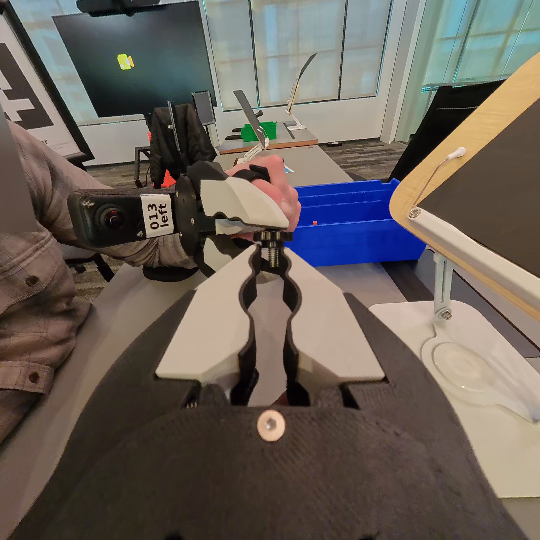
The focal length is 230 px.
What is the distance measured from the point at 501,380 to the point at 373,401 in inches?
13.05

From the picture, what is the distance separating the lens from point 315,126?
457.0 centimetres

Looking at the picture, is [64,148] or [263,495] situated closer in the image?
[263,495]

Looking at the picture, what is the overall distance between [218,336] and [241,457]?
0.036m

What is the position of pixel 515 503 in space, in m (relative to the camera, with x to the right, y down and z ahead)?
(0.210, 0.199, 0.194)

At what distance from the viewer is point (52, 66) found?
12.302 ft

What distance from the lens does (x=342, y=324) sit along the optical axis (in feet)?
0.262

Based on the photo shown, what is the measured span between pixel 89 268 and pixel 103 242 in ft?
7.348

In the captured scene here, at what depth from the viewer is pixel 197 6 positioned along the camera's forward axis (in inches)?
101.59

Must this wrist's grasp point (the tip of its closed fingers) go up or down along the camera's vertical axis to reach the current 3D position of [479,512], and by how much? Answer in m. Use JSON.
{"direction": "down", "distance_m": 0.059}

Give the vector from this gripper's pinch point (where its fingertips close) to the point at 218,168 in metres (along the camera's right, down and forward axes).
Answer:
(-0.036, -0.056, 0.006)

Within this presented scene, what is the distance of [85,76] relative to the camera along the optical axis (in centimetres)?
291.3

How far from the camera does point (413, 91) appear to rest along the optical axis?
4.043 metres

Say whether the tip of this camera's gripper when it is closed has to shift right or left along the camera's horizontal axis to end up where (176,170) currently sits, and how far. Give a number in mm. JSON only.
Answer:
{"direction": "left", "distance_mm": 913}

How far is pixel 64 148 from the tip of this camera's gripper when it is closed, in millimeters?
799

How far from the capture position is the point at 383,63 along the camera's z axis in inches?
159.22

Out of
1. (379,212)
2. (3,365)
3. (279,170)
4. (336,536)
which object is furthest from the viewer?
(379,212)

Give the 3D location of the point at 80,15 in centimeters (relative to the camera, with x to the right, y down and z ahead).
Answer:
(-217.0, -291.2, 259.6)

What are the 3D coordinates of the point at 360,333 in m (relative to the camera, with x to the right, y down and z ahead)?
(0.031, 0.021, 0.076)

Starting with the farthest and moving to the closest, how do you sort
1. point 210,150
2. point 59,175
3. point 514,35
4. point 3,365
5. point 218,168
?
point 514,35
point 210,150
point 59,175
point 3,365
point 218,168

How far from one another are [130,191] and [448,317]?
415 mm

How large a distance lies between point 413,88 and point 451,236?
5524mm

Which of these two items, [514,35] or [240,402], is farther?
[514,35]

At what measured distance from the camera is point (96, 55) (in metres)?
2.804

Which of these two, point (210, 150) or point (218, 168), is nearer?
point (218, 168)

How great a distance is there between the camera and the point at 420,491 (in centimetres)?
4.1

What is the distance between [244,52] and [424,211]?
17.397ft
